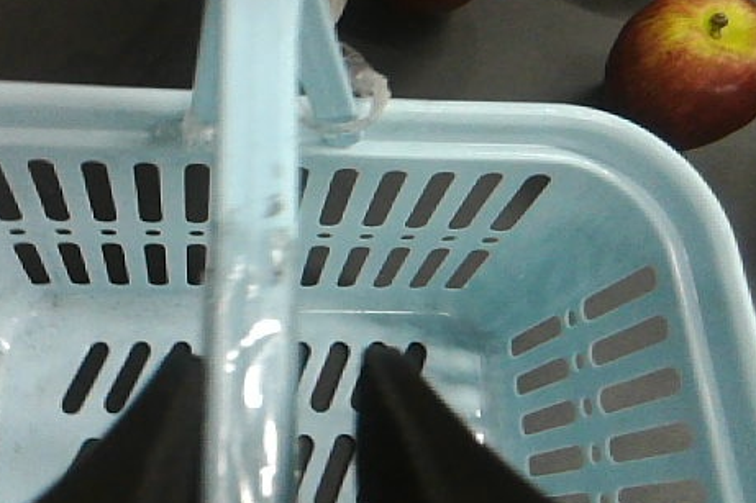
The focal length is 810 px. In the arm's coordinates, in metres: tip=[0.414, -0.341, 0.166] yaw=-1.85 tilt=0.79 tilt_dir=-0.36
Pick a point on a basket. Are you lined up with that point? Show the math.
Basket: pixel (2, 246)
Spot straight below the gripper: (289, 411)
Gap right in the picture ≈ -0.088 m
Gap up in the picture ≈ 0.087 m
Picture right, in the arm's axes = (cos(yaw), sin(yaw)) = (cos(-1.85), sin(-1.85)) = (-0.276, -0.961)
Picture up, in the arm's axes = (-sin(yaw), cos(yaw)) = (0.961, -0.276)
Move = gap right × picture right + gap up × picture up = -0.088 × (-0.276, -0.961) + 0.087 × (0.961, -0.276) = (0.108, 0.061) m
Goal = tip + move = (0.414, -0.341) + (0.108, 0.061) = (0.522, -0.280) m
Length of the move = √(0.108² + 0.061²) = 0.124 m
Lined up (within 0.02 m)? 0.124 ≥ 0.02, so no
